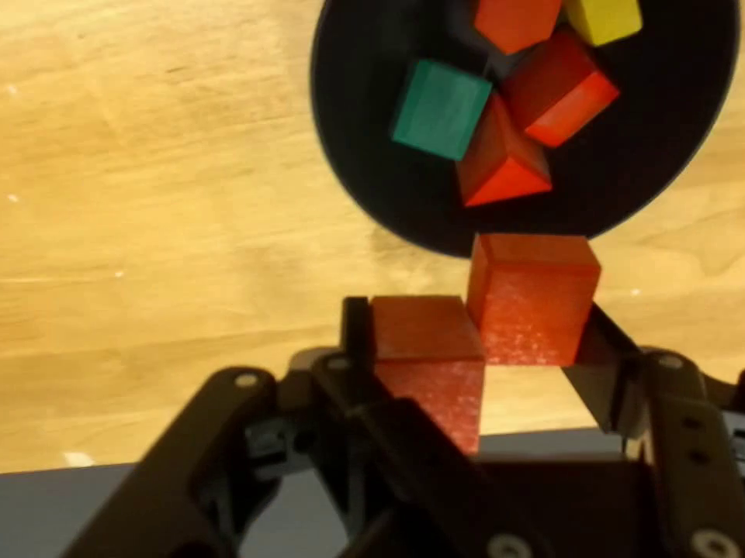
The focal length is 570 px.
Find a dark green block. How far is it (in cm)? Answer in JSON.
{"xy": [441, 110], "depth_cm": 27.2}
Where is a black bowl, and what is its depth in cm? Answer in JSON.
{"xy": [672, 139], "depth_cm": 25.8}
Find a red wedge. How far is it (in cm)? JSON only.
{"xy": [504, 166], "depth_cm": 26.7}
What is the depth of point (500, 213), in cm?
30.4
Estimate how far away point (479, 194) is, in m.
0.290
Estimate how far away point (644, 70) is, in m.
0.264
